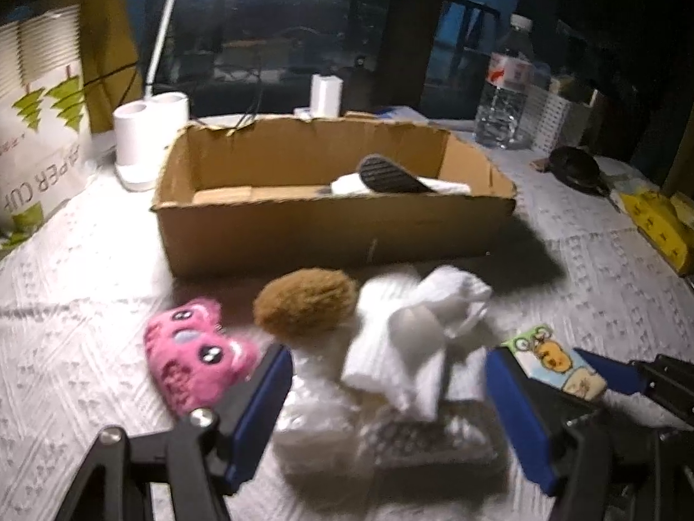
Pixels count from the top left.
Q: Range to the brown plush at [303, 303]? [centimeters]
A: 15.1cm
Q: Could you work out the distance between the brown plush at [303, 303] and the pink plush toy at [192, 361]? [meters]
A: 0.060m
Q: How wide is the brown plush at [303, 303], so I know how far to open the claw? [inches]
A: 1.3in
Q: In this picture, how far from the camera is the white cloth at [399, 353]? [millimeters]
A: 149mm
